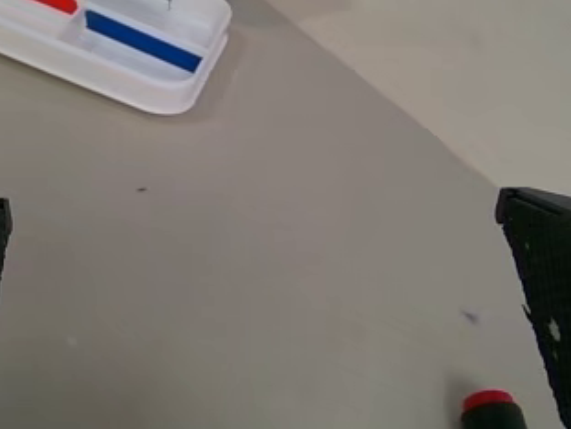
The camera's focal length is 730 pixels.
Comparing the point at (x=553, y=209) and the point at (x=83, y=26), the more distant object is the point at (x=83, y=26).
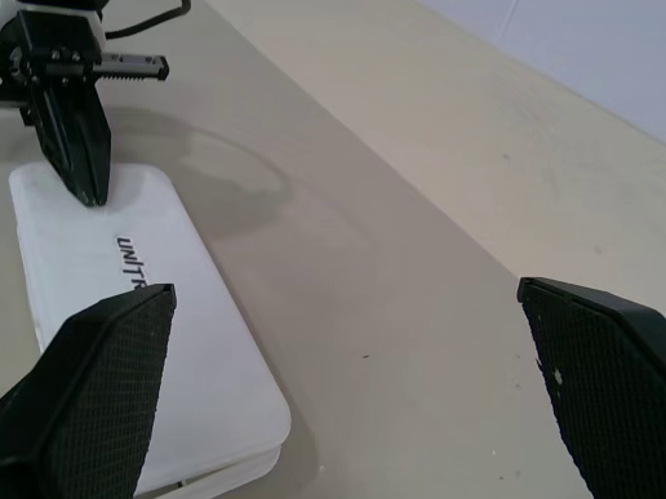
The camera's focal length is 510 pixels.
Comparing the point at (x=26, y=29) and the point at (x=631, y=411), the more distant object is the point at (x=26, y=29).
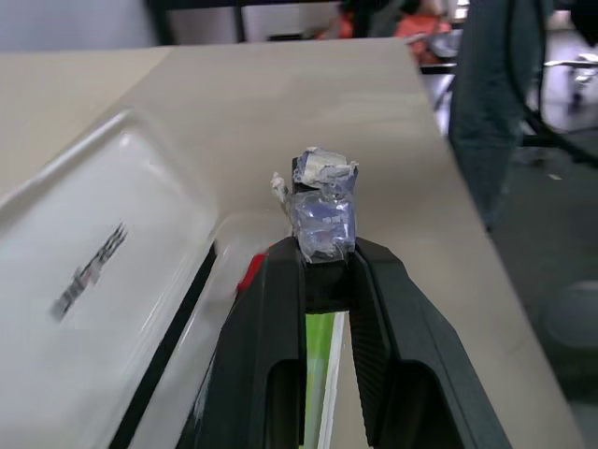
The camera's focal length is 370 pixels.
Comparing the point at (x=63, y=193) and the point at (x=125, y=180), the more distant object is the point at (x=125, y=180).
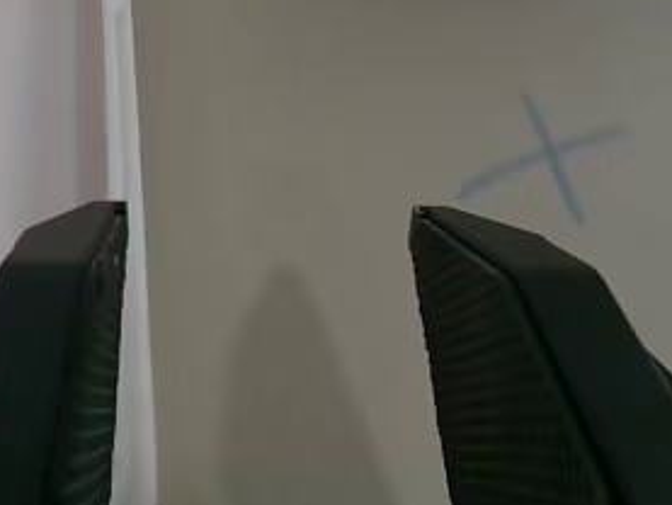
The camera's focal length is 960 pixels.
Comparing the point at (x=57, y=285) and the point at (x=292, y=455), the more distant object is the point at (x=292, y=455).
